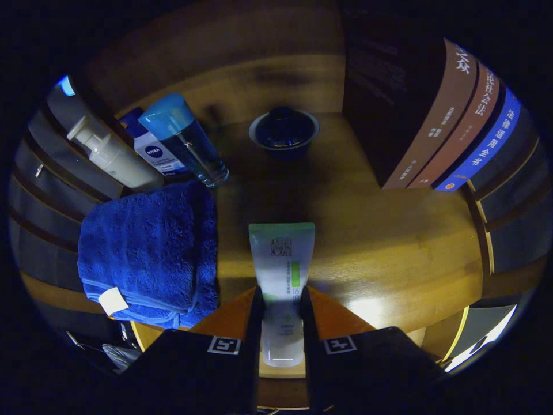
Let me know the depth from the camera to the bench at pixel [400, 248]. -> 159 millimeters
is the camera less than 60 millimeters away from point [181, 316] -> no
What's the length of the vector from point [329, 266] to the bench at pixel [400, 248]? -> 79 millimeters
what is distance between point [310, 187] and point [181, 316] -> 207 millimeters
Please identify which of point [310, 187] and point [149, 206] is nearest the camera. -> point [149, 206]
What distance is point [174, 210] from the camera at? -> 153 millimeters
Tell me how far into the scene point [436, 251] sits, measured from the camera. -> 146 millimeters
